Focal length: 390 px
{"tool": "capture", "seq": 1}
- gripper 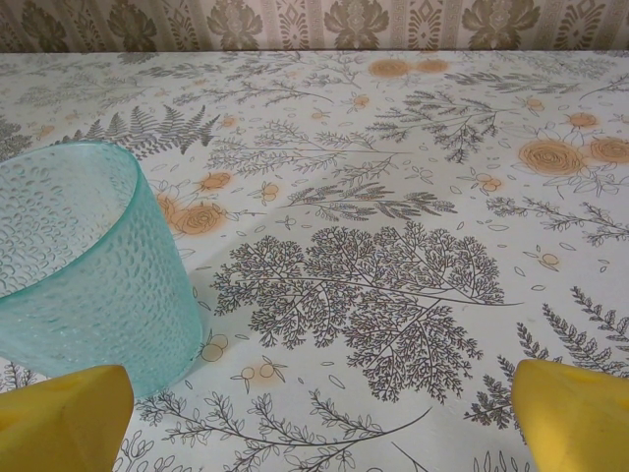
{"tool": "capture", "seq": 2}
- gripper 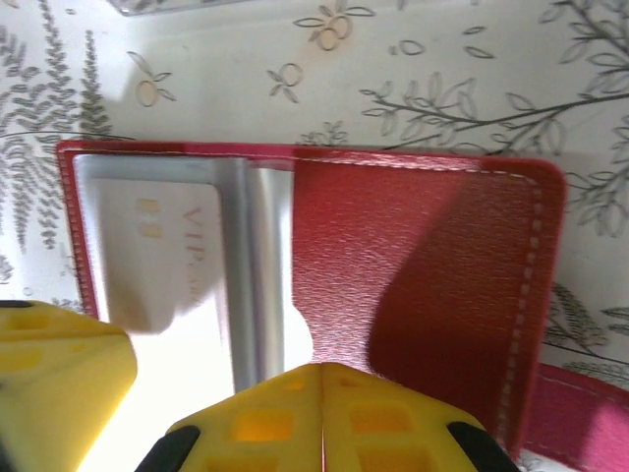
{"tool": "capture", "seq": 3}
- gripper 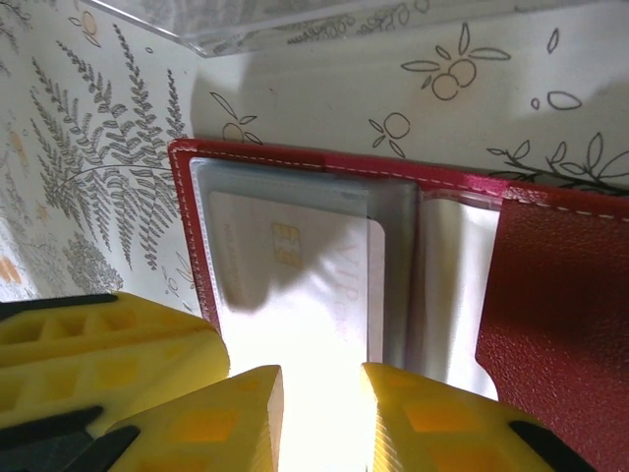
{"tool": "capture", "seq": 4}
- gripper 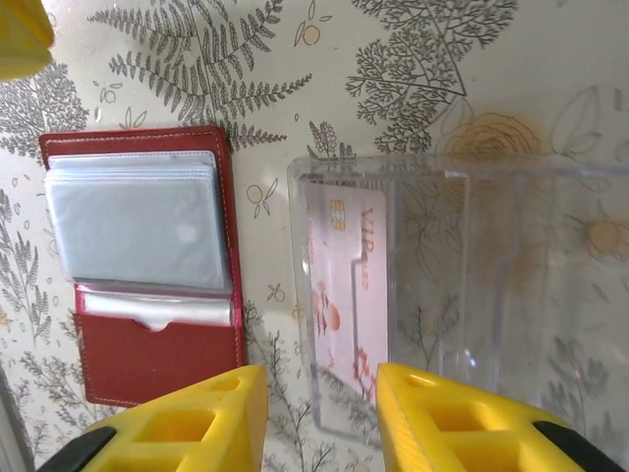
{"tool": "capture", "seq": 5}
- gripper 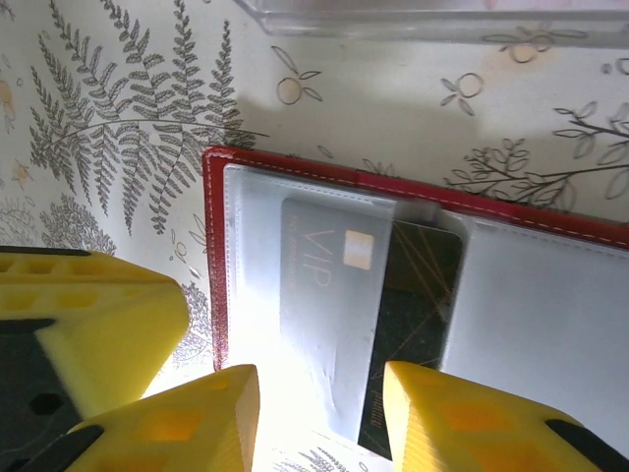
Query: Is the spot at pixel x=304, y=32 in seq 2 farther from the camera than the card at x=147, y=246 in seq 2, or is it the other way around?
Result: The card at x=147, y=246 in seq 2.
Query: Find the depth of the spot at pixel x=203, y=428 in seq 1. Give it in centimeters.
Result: 16.5 centimeters.
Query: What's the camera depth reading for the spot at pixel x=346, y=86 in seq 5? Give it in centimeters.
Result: 10.7 centimeters.
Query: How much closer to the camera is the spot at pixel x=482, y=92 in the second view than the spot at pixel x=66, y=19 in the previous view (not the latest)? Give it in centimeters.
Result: 10.3 centimeters.
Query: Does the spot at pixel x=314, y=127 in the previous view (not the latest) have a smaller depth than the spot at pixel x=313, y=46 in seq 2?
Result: No.
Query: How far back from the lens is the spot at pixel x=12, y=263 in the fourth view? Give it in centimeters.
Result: 23.1 centimeters.
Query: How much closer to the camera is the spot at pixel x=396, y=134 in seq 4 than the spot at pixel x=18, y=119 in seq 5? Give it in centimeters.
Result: 4.1 centimeters.
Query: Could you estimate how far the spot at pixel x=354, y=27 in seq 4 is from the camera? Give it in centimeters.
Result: 15.5 centimeters.
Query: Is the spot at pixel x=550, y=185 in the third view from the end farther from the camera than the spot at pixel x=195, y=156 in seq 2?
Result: No.
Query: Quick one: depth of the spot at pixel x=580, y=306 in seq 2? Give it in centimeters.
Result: 8.2 centimeters.
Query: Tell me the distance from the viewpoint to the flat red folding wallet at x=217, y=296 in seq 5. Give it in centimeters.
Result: 16.4 centimeters.
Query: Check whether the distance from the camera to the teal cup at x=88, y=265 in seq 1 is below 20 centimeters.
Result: Yes.
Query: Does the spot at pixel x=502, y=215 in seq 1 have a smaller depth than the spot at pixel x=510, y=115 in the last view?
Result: No.
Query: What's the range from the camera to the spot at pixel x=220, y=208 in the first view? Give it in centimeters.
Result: 26.1 centimeters.
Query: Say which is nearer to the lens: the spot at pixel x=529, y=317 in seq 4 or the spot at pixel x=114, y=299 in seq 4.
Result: The spot at pixel x=529, y=317 in seq 4.
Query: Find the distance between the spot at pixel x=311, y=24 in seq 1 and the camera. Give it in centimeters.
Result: 41.6 centimeters.
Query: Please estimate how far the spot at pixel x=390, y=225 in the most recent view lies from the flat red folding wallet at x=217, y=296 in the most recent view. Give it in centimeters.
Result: 9.0 centimeters.
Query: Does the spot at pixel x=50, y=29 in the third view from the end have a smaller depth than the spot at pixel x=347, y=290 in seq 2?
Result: No.
